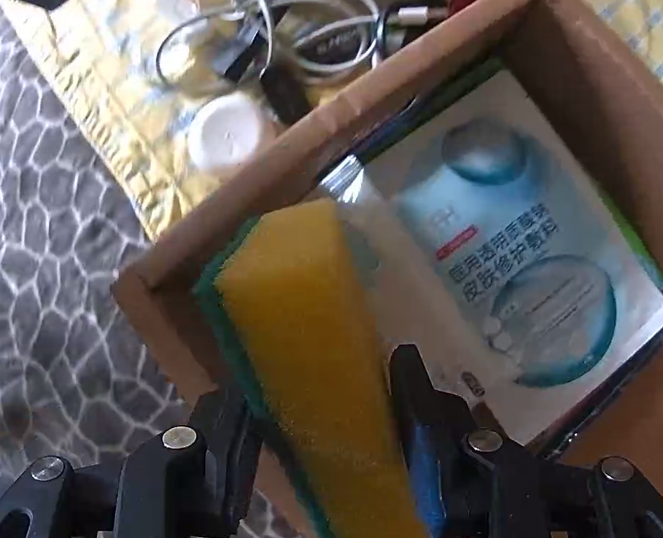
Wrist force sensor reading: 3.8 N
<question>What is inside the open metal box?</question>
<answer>The box is cardboard, not metal.</answer>
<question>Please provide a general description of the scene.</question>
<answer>A black two-fingered gripper is positioned around a yellow and green sponge above an open cardboard box. The box also contains flat packets, including a blue and white one printed with Chinese characters. Outside the box, cables and a round white object rest on a patterned yellow fabric, beside a grey surface with a pale web-like pattern.</answer>
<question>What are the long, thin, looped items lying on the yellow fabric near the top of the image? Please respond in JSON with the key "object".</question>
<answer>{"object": "cables"}</answer>
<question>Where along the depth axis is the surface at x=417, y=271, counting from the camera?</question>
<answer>Approximately 20.9 centimeters.</answer>
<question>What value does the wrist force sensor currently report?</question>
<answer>The wrist force sensor reports 3.8 N.</answer>
